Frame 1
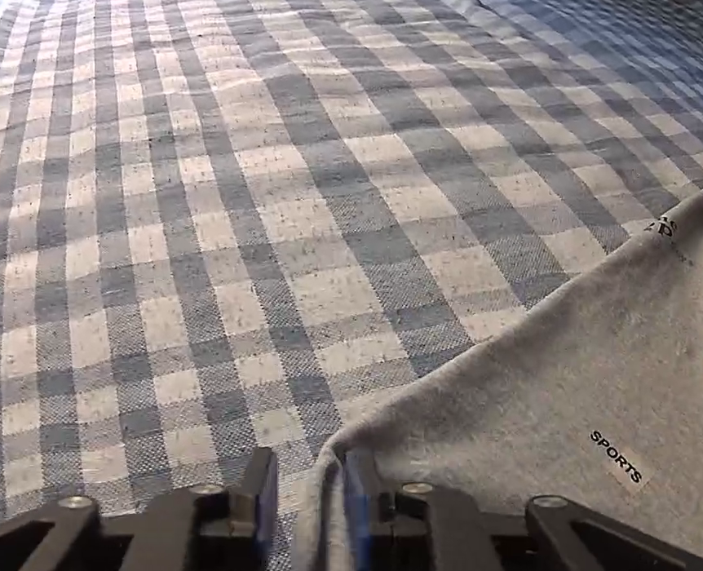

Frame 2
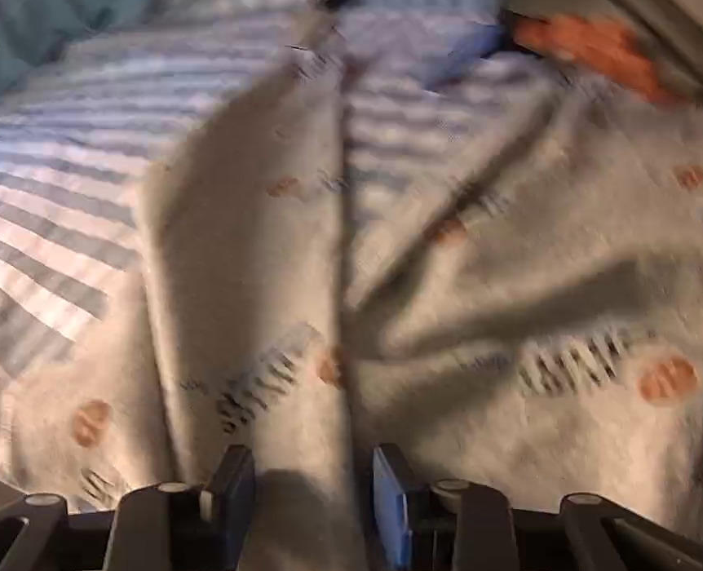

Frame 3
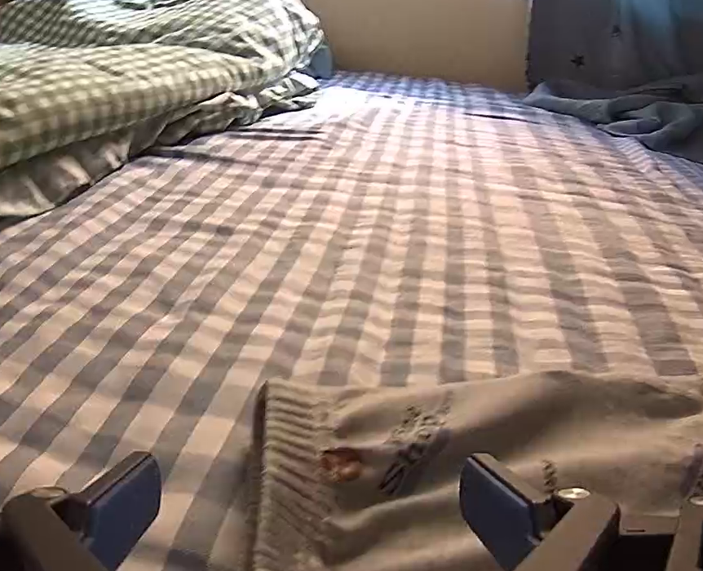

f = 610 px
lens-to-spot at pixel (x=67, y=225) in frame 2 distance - 350 mm
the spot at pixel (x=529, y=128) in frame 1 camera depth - 315 mm
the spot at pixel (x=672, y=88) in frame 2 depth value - 219 mm
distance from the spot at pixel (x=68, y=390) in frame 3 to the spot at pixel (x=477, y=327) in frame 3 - 235 mm
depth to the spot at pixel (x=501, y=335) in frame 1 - 187 mm
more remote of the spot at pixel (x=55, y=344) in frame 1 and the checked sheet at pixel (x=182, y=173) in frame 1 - The checked sheet at pixel (x=182, y=173) in frame 1
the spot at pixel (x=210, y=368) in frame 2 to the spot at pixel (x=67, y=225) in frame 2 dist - 222 mm
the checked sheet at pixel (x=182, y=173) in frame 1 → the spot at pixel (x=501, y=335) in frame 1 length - 153 mm
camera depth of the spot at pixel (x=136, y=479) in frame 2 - 154 mm
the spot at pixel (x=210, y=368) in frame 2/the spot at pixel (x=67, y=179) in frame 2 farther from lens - The spot at pixel (x=67, y=179) in frame 2
